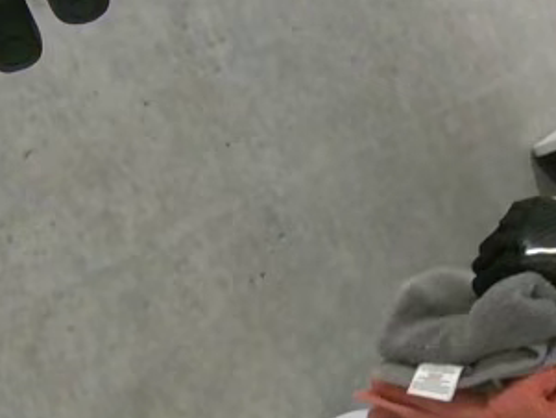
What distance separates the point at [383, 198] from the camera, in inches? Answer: around 47.3 in
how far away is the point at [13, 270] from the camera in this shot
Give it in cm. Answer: around 70.9 cm
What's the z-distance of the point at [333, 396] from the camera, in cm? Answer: around 98.1 cm
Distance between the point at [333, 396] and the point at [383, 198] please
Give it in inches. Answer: around 14.4 in
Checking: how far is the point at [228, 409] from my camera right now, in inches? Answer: around 33.4 in
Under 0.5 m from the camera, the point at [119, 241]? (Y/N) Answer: N
